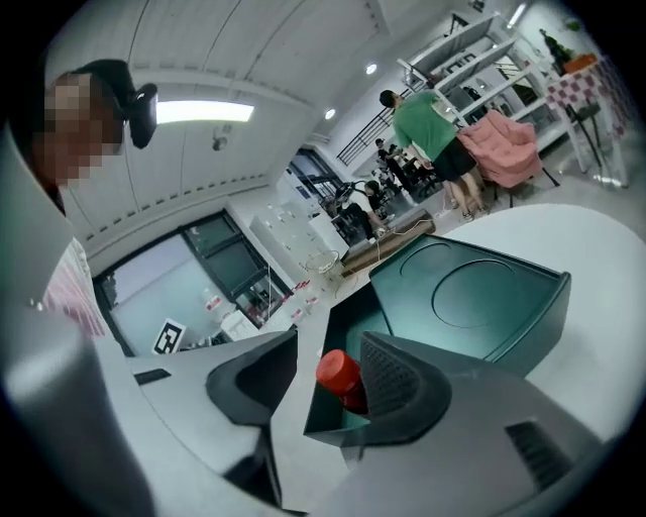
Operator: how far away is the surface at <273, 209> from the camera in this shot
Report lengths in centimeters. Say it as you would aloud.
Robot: two hundred sixty-five centimetres
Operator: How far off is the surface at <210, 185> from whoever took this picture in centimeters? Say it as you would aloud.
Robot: two hundred thirty-one centimetres
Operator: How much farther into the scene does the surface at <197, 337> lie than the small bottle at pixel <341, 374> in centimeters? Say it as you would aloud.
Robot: one hundred seventy centimetres
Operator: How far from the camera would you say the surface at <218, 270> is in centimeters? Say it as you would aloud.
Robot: two hundred thirty-seven centimetres
